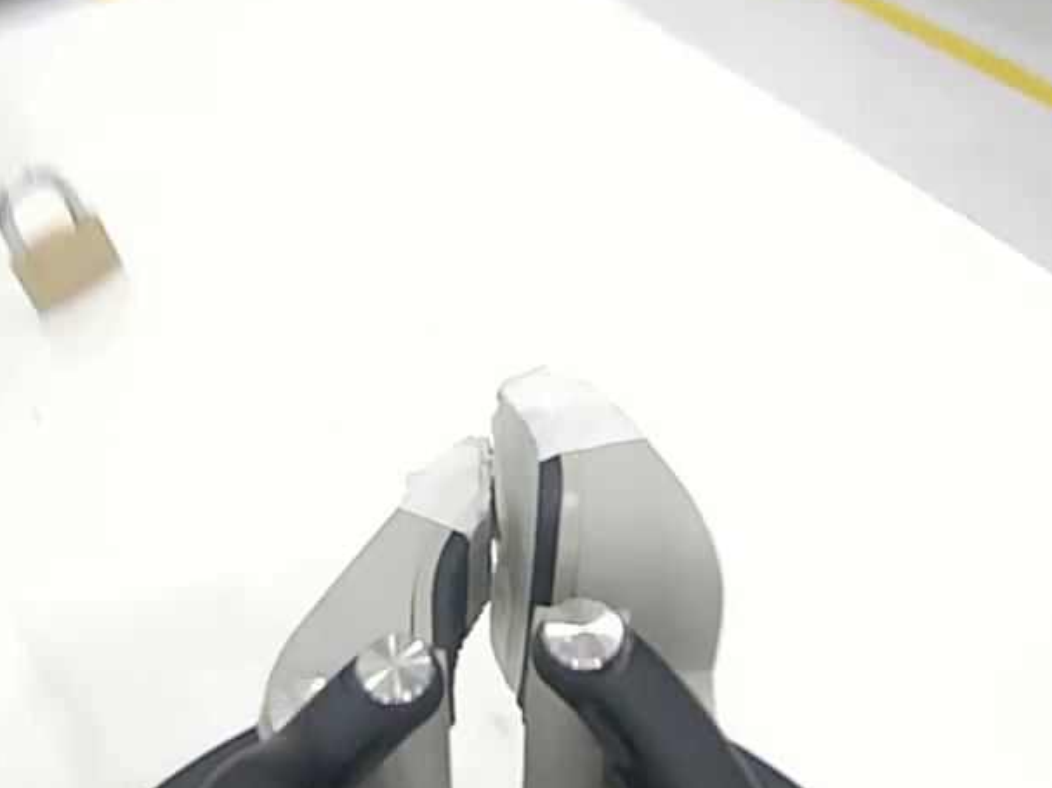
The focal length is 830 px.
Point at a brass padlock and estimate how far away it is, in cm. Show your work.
Position in the image: (72, 256)
Opposite edges: (11, 255), (90, 212)
Apparent span = sqrt((90 - 11)^2 + (255 - 212)^2) = 90 px
Actual span ≈ 3.9 cm
Distance from the camera = focal length * actual span / apparent span = 830 * 3.9 / 90 = 36.0 cm
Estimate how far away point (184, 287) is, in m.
0.374
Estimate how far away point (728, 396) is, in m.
0.336
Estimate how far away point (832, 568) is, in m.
0.292
